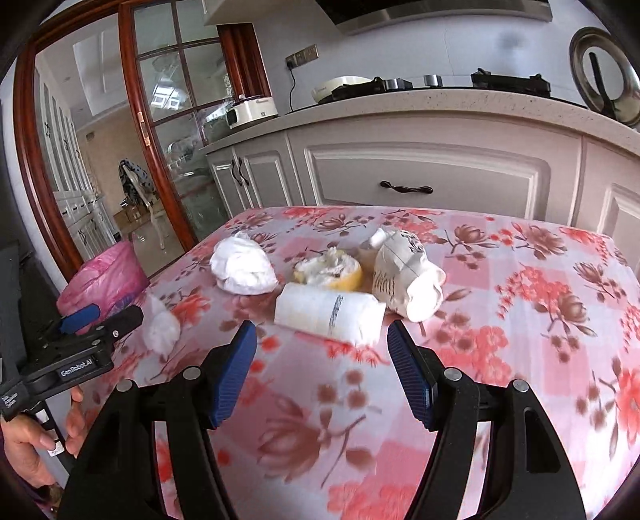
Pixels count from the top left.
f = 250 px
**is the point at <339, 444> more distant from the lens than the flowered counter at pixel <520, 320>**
No

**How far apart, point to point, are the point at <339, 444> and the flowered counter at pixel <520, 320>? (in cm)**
18.3 centimeters

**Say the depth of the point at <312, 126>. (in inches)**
22.1 inches

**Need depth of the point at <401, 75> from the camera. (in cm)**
75.9 centimeters

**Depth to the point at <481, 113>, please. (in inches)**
11.2 inches

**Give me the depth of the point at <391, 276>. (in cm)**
20.1 centimeters

